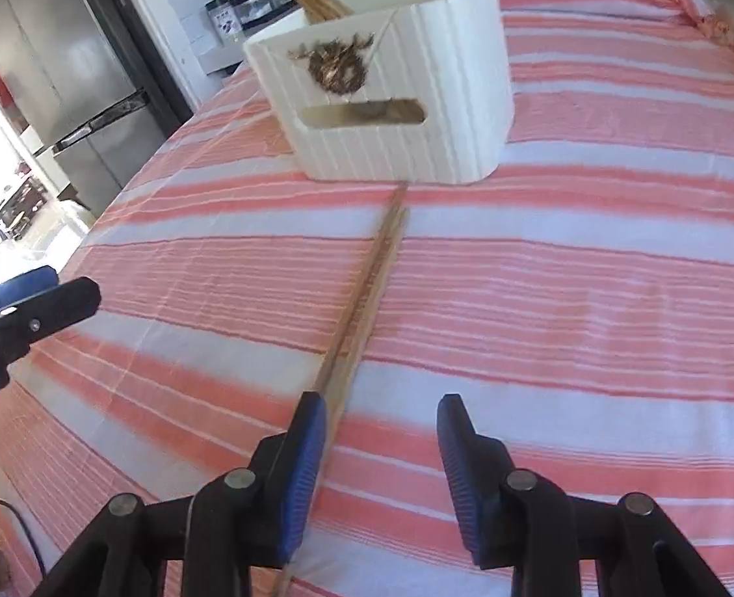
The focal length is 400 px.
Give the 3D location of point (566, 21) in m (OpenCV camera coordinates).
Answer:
(0.273, -0.386, 0.403)

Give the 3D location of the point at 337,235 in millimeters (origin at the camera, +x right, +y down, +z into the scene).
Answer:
(-19, -41, 255)

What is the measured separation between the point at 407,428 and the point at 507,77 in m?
0.251

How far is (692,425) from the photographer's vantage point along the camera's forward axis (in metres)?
0.118

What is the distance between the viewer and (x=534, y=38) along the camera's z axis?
380 millimetres

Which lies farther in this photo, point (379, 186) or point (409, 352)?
point (379, 186)

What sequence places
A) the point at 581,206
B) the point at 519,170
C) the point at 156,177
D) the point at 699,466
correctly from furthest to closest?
the point at 156,177 → the point at 519,170 → the point at 581,206 → the point at 699,466

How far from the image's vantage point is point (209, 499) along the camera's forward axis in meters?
0.070

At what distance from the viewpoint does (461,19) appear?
167 millimetres

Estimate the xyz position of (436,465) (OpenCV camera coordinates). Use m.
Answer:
(0.028, 0.067, 0.150)

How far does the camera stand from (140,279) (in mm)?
307

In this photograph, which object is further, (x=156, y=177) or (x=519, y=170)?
(x=156, y=177)

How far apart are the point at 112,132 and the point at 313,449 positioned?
1.244 m

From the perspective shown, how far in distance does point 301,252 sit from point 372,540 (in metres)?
0.178

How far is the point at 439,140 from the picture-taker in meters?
0.226

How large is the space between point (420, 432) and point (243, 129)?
15.80 inches

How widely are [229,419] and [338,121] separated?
19.5cm

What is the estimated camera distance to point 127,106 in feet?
2.734

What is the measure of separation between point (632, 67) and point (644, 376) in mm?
341

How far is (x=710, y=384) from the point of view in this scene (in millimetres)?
124

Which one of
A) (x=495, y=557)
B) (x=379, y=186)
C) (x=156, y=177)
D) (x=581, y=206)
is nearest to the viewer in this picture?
(x=495, y=557)

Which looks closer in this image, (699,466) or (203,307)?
(699,466)

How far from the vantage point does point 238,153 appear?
1.264 feet
